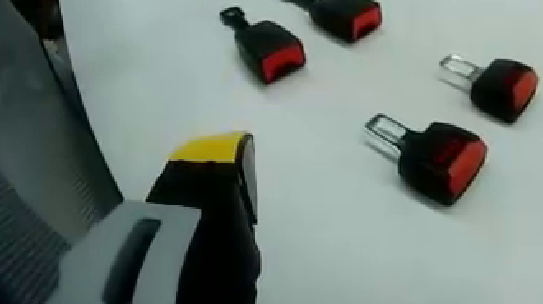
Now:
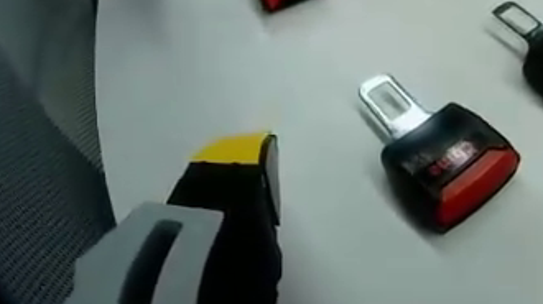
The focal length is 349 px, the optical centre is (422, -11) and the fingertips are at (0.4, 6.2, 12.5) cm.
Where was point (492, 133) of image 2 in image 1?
[468, 133]
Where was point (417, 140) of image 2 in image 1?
[423, 144]
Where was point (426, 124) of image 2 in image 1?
[424, 135]
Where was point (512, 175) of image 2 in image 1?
[484, 159]
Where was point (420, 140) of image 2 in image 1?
[425, 143]
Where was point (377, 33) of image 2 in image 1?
[359, 90]
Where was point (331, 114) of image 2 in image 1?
[345, 150]
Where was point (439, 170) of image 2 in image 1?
[444, 158]
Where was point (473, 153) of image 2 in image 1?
[461, 145]
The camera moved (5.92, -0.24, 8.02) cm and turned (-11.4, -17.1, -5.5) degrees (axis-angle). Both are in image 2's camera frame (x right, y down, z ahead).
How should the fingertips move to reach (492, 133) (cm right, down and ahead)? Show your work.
Same point in image 1: (468, 133)
Lens distortion: significant, but it mostly cancels in the depth
Corrected for the turn = (468, 133) rotated by (11.4, 17.1, 5.5) degrees = (564, 74)
Disparity in x = 564 - 492 = 72 px
Pixels from centre = 564 - 422 = 142 px
Depth = (focal length * move right - pixels from centre * move ahead) / disparity = (349 * 5.92 - 142 * 8.02) / 72 = (2066.08 - 1138.84) / 72 = 927.24 / 72 = 12.9 cm
Right of the camera ≈ 2.8 cm
Down from the camera ≈ 5.8 cm
From the fingertips = (right, down, depth) - fingertips = (2.8, 5.8, 12.9) - (0.4, 6.2, 12.5) = (2.4, -0.4, 0.4) cm
Would closing now pinch that exact spot? maybe
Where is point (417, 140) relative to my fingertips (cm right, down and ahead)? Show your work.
Same point in image 1: (423, 144)
Lens distortion: significant, but it mostly cancels in the depth
Corrected for the turn = (423, 144) rotated by (11.4, 17.1, 5.5) degrees = (515, 75)
Disparity in x = 515 - 417 = 98 px
Pixels from centre = 515 - 422 = 93 px
Depth = (focal length * move right - pixels from centre * move ahead) / disparity = (349 * 5.92 - 93 * 8.02) / 98 = (2066.08 - 745.86) / 98 = 1320.22 / 98 = 13.5 cm
Right of the camera ≈ -0.2 cm
Down from the camera ≈ 6.3 cm
From the fingertips = (right, down, depth) - fingertips = (-0.2, 6.3, 13.5) - (0.4, 6.2, 12.5) = (-0.6, 0.1, 1.0) cm
Would closing now pinch that exact spot? maybe
